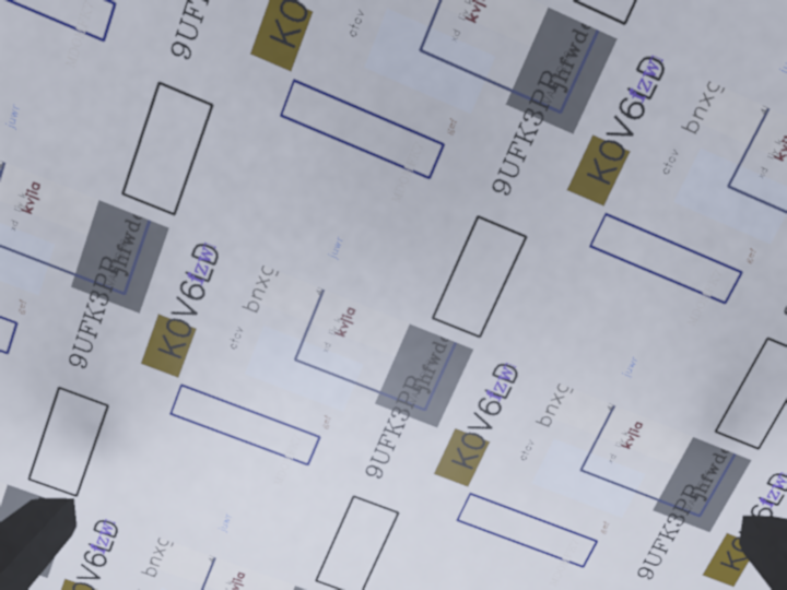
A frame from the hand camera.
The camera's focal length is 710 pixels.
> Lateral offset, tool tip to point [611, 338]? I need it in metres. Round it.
0.04 m to the right.
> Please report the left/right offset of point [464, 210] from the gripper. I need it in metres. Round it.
0.01 m to the right.
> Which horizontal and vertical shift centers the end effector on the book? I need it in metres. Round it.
0.00 m to the left, 0.03 m up.
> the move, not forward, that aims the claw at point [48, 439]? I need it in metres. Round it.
0.06 m to the left, 0.01 m up.
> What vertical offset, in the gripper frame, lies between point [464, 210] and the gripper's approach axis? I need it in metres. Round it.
0.05 m up.
